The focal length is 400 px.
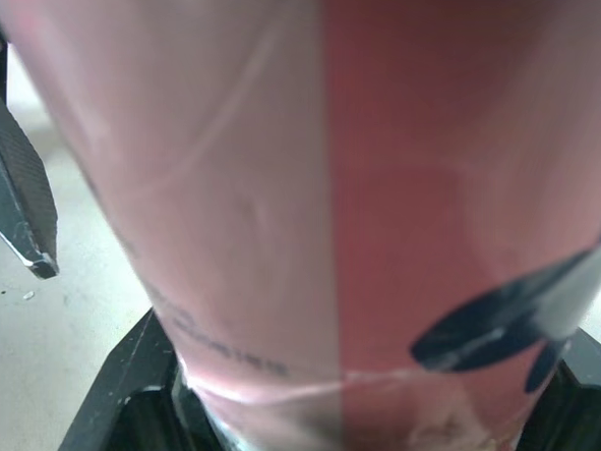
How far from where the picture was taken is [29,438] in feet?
0.290

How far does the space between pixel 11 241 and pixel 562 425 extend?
10.2cm

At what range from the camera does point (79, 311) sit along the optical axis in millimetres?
114

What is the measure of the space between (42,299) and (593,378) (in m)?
0.136

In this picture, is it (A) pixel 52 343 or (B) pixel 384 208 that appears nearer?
(B) pixel 384 208

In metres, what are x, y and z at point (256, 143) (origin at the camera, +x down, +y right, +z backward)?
(-0.009, -0.005, -0.044)

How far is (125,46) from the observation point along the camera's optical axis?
0.041m

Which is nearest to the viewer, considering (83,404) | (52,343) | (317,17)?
(317,17)

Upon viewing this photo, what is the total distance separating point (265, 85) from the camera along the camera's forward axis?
0.041m

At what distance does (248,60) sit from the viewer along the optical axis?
40mm

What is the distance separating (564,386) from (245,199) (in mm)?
57

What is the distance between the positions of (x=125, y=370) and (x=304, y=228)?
0.039 metres

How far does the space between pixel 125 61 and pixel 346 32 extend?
23 millimetres

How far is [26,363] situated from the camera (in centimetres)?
10.3

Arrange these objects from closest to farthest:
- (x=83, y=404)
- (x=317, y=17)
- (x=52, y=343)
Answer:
(x=317, y=17) → (x=83, y=404) → (x=52, y=343)

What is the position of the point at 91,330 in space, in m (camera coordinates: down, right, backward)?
(0.029, -0.058, -0.109)

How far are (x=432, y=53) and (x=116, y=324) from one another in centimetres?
10.6

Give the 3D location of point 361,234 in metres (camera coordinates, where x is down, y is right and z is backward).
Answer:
(0.001, 0.007, -0.046)

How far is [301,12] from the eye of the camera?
38 millimetres

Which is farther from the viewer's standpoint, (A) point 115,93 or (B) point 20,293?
(B) point 20,293

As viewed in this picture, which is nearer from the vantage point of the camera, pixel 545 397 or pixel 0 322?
pixel 545 397

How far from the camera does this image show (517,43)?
0.042 meters

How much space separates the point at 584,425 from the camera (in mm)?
59
